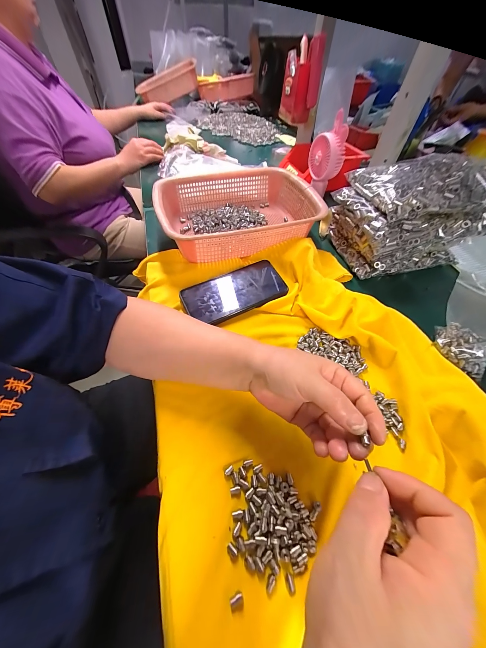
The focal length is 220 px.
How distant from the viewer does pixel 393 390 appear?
0.283 metres

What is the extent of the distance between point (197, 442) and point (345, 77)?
91.4cm

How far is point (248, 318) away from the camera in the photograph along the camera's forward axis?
34.5 cm

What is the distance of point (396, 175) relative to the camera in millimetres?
344

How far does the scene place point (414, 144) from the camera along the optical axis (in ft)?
2.183

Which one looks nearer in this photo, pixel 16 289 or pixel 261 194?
pixel 16 289

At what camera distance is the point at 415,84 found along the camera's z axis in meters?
0.308

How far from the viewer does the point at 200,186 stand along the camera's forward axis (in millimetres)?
462

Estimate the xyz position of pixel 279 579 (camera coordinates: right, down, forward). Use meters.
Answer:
(0.031, 0.216, 0.187)

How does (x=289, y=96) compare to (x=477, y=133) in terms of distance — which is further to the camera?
(x=477, y=133)

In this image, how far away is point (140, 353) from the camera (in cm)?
23.3

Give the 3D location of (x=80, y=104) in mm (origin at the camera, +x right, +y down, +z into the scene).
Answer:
(-506, -683, 687)

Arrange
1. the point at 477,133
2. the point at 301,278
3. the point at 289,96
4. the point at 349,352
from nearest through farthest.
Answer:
the point at 349,352 < the point at 301,278 < the point at 289,96 < the point at 477,133

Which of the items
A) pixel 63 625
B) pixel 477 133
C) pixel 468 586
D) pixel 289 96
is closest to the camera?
pixel 468 586

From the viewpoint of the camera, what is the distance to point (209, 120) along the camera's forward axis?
951 mm

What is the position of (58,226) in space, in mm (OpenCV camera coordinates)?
(-557, -295, 667)

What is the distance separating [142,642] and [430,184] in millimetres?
717

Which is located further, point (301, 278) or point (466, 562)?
point (301, 278)

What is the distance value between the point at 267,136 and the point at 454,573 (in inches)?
42.61

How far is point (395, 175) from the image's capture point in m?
0.345

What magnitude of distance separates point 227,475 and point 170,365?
12.7 centimetres

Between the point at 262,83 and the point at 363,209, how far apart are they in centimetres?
115.2

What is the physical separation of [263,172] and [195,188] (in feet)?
0.494
